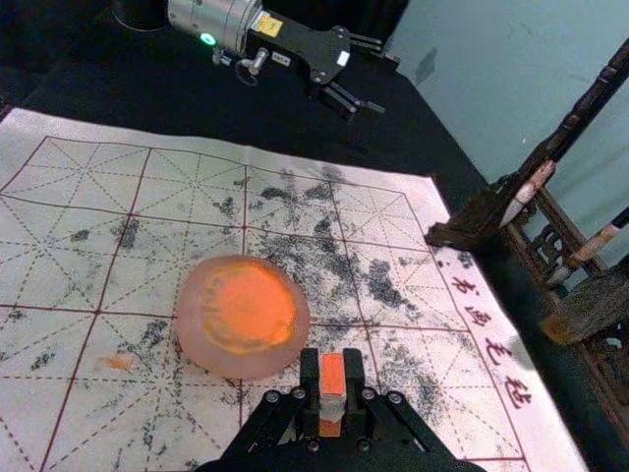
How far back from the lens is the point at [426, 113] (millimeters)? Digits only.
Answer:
703
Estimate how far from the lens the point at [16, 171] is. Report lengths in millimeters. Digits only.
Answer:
334
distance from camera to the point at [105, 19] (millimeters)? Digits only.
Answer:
621
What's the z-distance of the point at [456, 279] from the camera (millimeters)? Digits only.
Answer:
387
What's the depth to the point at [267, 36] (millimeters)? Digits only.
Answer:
358
